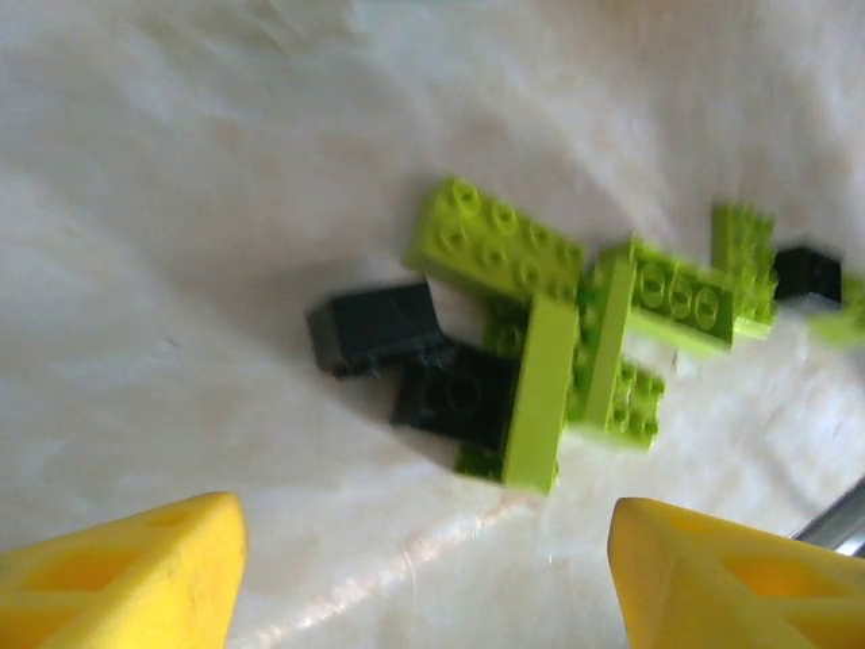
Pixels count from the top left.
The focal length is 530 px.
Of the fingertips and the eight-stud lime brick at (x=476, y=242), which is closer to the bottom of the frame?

The fingertips are closer to the bottom edge than the eight-stud lime brick at (x=476, y=242).

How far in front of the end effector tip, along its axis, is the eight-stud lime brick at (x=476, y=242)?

Around 0.110 meters forward.

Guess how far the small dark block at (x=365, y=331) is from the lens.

0.150 meters, roughly.

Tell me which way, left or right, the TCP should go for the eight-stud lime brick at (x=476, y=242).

Pretty sure it's right.

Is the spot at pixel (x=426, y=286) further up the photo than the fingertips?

Yes.

